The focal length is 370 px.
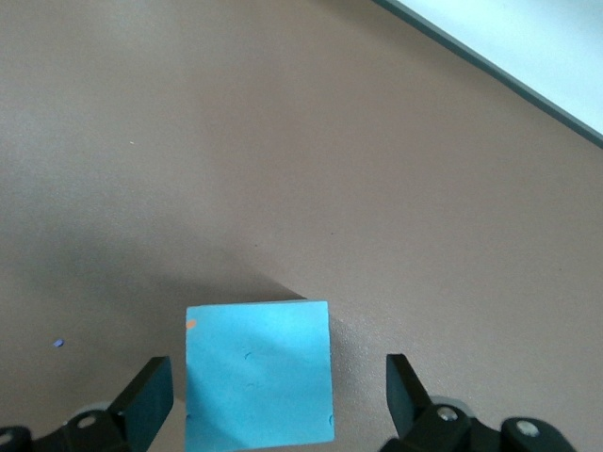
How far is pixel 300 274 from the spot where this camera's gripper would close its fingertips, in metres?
0.066

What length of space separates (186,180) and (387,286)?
0.463 ft

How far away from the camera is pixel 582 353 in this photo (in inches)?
9.20

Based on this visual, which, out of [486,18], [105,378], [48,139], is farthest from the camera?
[486,18]

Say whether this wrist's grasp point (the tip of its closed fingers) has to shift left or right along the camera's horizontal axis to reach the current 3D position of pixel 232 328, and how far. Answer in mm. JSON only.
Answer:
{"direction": "left", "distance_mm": 20}

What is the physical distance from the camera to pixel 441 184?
0.244m

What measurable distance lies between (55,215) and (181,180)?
0.075 metres

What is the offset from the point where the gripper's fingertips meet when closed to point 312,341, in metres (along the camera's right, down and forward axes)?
(0.015, -0.010, -0.004)

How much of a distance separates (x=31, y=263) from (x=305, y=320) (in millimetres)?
163

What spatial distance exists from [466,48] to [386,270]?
0.588 ft

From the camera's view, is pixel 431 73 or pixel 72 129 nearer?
pixel 72 129

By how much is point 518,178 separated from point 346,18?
16.7 cm

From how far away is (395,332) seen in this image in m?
0.222

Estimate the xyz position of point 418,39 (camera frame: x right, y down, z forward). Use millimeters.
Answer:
(84, -138, 264)

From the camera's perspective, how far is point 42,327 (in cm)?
19.9

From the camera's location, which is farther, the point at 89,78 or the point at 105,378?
the point at 89,78

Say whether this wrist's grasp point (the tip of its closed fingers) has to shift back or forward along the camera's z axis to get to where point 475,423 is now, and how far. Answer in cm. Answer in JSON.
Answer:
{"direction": "back", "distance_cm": 5.8}

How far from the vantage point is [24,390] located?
19.2cm

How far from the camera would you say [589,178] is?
0.852 feet

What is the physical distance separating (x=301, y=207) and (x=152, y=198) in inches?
3.59

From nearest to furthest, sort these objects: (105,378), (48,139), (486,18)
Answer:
(105,378) → (48,139) → (486,18)

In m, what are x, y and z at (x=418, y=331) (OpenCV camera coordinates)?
(0.071, 0.064, 0.224)

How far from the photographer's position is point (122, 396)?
0.382 feet

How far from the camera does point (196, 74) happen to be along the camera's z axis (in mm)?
238

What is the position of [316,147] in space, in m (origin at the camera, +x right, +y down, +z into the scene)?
(0.008, -0.052, 0.239)

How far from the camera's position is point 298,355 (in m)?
0.158

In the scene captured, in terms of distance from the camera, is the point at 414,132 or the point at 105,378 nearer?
the point at 105,378
